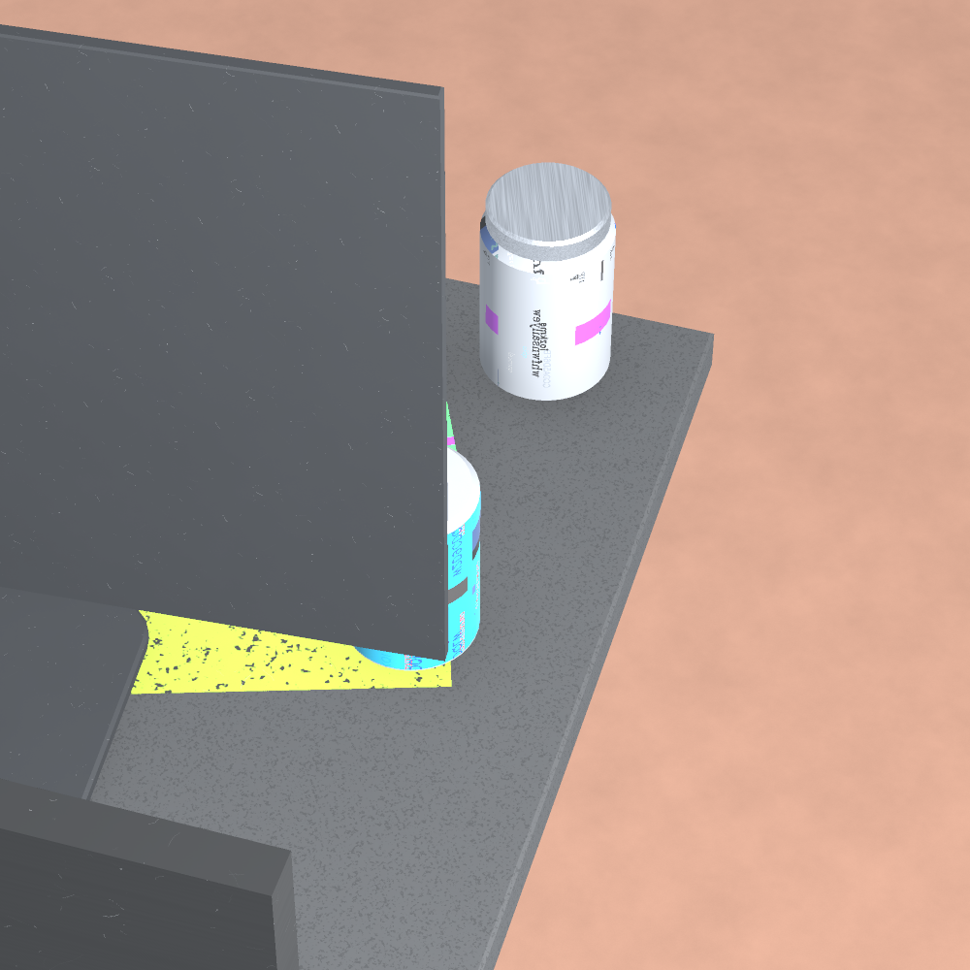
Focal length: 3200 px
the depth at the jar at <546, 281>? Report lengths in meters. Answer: 1.78 meters
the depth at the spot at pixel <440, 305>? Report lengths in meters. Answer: 1.40 meters
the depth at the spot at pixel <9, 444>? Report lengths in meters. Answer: 1.53 meters
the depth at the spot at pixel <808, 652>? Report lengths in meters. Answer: 2.61 meters
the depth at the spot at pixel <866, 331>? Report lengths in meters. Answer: 2.87 meters
